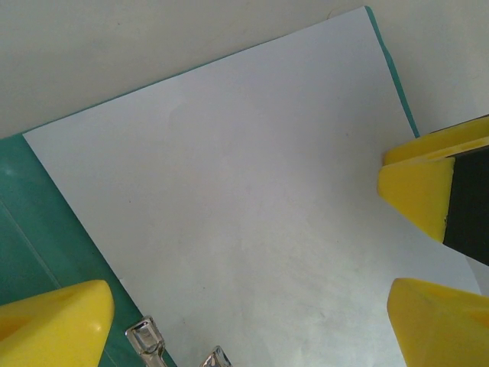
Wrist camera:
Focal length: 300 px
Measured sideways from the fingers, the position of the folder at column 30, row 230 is 7 cm to the left.
